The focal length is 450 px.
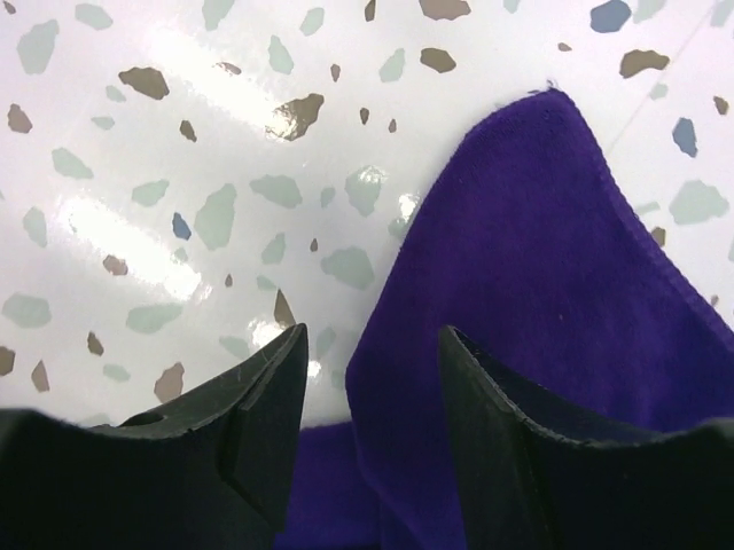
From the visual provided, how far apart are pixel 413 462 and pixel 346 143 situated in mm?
134

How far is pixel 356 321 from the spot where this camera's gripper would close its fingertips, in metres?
0.040

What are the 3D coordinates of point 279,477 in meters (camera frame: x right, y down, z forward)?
(-0.023, 0.046, 0.105)

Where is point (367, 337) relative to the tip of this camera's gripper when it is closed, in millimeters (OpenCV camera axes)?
(-2, 5, 38)

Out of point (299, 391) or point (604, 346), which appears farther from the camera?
point (604, 346)

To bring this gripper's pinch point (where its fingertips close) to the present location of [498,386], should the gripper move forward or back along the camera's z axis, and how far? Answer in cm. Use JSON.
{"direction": "back", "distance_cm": 5.8}

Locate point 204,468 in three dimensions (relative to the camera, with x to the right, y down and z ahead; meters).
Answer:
(-0.023, 0.025, 0.060)

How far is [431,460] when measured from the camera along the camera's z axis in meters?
0.191

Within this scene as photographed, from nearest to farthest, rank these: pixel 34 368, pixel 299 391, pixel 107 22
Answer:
pixel 299 391, pixel 107 22, pixel 34 368

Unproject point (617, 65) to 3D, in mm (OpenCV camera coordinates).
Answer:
(95, -85, 175)

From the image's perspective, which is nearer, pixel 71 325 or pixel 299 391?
pixel 299 391

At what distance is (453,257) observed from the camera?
18.1 cm

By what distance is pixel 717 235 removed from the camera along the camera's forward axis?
0.186 meters

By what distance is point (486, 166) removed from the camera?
0.175 meters

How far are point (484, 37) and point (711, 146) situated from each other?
0.102 m

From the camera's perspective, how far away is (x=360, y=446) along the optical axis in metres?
0.189

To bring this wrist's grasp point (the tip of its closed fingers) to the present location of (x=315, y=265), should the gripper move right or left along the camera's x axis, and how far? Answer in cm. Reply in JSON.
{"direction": "left", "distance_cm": 2.3}

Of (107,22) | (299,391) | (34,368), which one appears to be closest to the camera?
(299,391)

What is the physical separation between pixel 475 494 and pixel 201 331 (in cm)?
13.4

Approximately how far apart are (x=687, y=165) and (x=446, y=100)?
10.2 centimetres

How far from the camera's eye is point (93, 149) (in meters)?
0.176

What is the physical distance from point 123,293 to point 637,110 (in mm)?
221

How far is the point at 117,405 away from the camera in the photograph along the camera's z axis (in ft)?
0.630

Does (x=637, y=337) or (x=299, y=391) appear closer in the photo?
(x=299, y=391)

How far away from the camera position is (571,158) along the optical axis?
17.5 cm

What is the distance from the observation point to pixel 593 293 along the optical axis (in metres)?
0.183

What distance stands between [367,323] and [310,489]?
76mm
